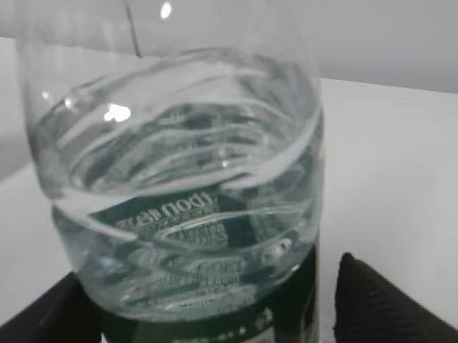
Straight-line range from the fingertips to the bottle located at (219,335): 1.2 in.
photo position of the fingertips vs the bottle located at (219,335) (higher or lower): Higher.
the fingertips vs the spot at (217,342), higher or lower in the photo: Higher.
